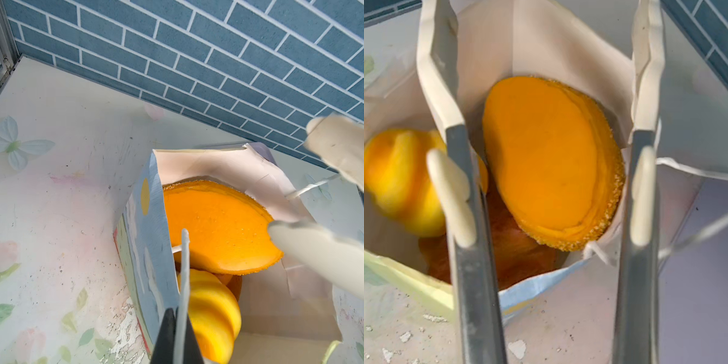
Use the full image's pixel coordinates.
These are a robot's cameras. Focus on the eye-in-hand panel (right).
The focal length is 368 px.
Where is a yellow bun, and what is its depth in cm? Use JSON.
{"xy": [400, 174], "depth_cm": 22.1}
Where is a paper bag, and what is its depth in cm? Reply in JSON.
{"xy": [530, 21], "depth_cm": 27.3}
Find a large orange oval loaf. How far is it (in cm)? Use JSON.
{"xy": [553, 157], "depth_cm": 24.9}
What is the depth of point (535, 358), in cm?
42.1
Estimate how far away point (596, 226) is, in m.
0.218
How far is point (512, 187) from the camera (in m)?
0.264
